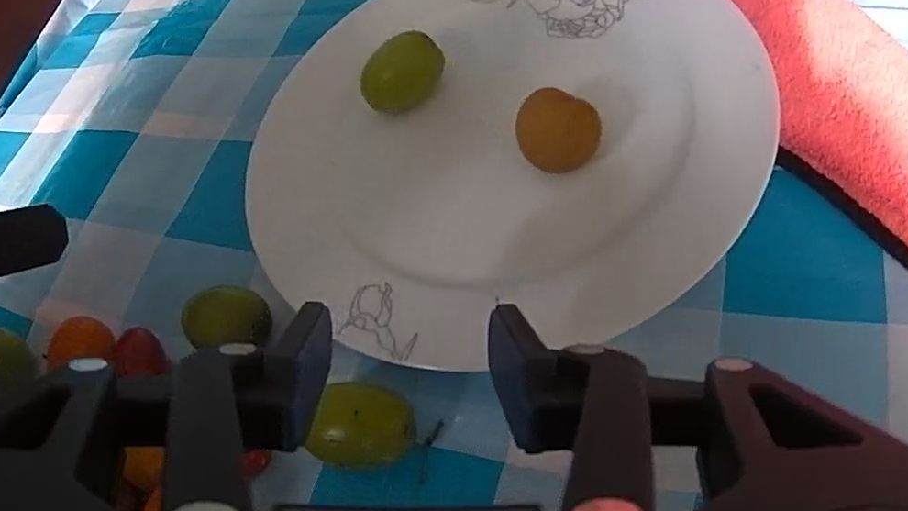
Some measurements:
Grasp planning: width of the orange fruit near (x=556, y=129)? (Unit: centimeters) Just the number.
3.1
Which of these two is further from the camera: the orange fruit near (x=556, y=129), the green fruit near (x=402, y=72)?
green fruit
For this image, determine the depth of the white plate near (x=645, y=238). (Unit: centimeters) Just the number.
20.1
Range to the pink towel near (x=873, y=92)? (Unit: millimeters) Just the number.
187
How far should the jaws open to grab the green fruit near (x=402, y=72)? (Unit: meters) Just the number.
0.037
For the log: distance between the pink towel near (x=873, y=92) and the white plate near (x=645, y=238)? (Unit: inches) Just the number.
3.7
